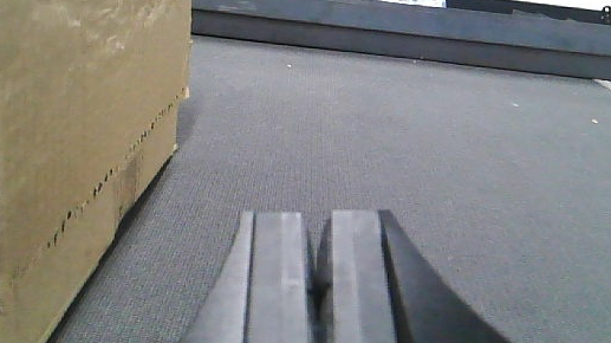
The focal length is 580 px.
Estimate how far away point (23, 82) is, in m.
0.221
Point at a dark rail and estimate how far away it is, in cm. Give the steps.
Pixel: (433, 32)
Edge pixels: (440, 60), (445, 8)
Size in pixels = sqrt((445 - 440)^2 + (60 - 8)^2) = 52 px
Real size ≈ 8.0 cm
Distance from the camera = focal length * real size / size in pixels = 580 * 8.0 / 52 = 89.2 cm
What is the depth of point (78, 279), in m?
0.318
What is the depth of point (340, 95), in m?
0.713
